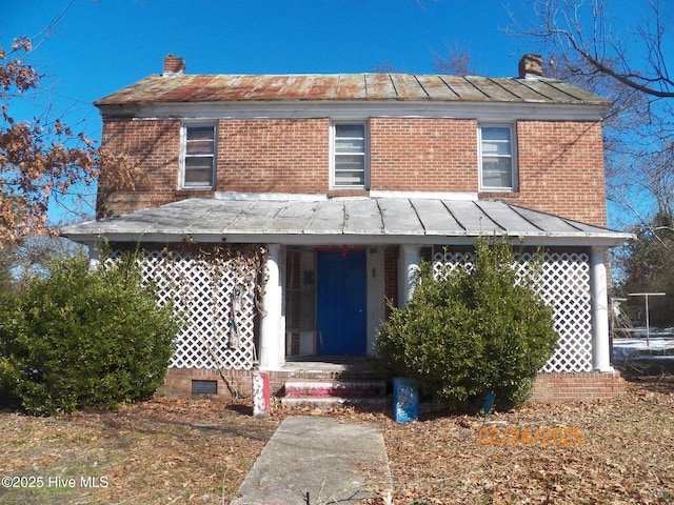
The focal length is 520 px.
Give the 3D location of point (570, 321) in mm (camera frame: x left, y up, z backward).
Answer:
(-3786, -1120, -8438)

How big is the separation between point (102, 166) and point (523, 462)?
8.73 metres

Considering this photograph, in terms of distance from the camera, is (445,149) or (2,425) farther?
(445,149)

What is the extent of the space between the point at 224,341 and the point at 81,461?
342 centimetres

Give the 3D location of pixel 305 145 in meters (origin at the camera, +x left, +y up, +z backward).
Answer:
(0.63, 2.16, -10.48)

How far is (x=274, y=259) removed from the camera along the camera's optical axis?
8.60 m

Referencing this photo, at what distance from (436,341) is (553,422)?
6.05ft

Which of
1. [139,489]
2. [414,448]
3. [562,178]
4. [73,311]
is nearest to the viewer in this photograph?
[139,489]

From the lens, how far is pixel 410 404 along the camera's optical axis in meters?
7.37

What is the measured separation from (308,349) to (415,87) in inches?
241

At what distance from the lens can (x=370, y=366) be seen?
8.72 meters

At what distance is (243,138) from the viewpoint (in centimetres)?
1061

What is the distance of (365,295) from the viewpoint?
1048cm

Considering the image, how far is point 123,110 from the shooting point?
10844mm

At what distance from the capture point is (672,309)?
29.2 m

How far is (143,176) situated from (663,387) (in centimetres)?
1072

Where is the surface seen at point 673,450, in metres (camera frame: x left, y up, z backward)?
(-3.61, -2.13, -5.58)

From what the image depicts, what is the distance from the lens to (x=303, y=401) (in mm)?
7922

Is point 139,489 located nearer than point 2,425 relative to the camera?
Yes

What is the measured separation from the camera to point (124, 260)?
28.2 ft

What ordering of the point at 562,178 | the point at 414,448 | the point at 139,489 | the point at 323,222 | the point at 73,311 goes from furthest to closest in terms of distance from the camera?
the point at 562,178 > the point at 323,222 > the point at 73,311 > the point at 414,448 > the point at 139,489

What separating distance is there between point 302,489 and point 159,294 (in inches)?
196

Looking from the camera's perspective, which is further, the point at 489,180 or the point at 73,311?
the point at 489,180
